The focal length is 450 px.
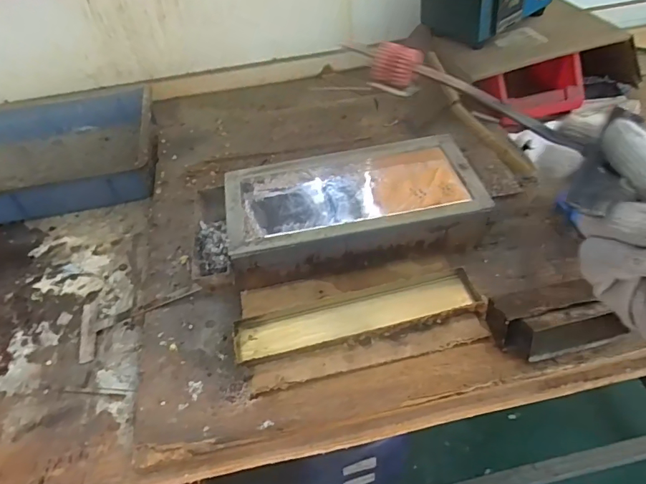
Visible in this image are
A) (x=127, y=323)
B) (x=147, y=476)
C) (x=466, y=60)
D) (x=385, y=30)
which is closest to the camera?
(x=147, y=476)

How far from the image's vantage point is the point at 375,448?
3.046ft

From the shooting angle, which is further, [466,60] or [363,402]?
[466,60]

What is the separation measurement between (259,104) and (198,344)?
2.004 feet

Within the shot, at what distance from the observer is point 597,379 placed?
1.696ft

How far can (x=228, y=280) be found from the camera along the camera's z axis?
543 mm

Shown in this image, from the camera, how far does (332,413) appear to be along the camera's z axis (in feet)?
1.607

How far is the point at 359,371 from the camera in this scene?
0.516 metres

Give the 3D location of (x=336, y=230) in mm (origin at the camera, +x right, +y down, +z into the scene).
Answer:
(17, -14, 558)

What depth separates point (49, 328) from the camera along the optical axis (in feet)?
2.032

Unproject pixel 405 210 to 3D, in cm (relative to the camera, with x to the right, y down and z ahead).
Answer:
(10.3, -3.9, 56.8)

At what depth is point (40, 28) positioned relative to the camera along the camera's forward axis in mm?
891

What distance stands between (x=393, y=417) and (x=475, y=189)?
29.9cm

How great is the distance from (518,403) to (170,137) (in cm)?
74.4

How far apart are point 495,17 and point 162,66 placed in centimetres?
67.3

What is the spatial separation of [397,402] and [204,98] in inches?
32.30

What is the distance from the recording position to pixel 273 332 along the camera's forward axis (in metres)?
0.556

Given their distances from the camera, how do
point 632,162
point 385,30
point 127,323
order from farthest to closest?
point 385,30
point 127,323
point 632,162

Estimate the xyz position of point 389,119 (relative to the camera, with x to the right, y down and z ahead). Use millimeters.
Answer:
(129, -237, 875)

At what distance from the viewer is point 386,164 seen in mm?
639

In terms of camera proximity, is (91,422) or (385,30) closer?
(91,422)

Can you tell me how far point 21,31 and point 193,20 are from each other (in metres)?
0.328

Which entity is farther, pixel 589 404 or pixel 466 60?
pixel 589 404
